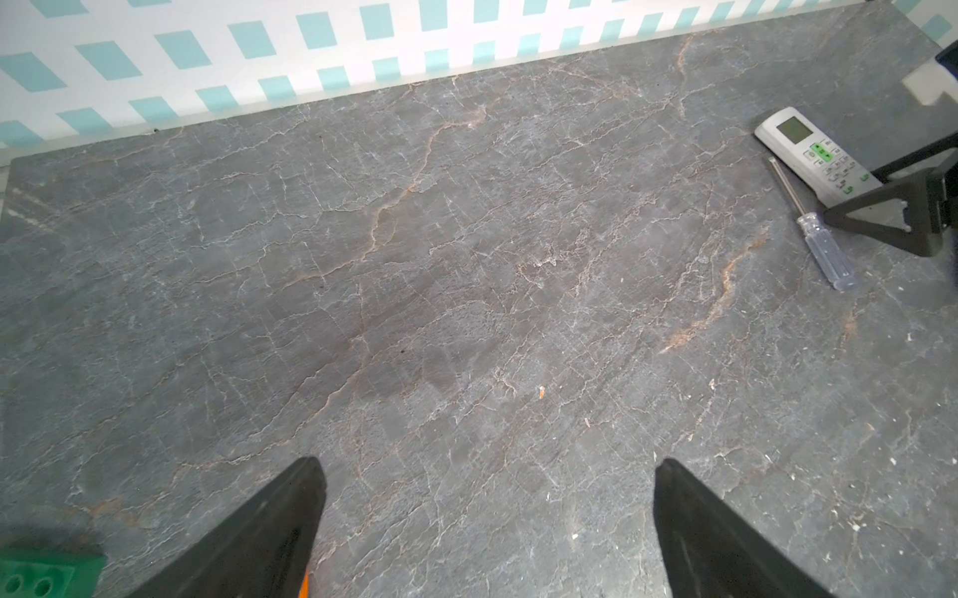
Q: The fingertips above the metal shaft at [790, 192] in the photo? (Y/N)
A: N.
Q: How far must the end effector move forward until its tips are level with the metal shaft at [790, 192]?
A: 291 millimeters ahead.
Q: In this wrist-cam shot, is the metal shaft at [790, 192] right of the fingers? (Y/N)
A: Y
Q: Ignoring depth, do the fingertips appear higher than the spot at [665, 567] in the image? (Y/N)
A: Y.
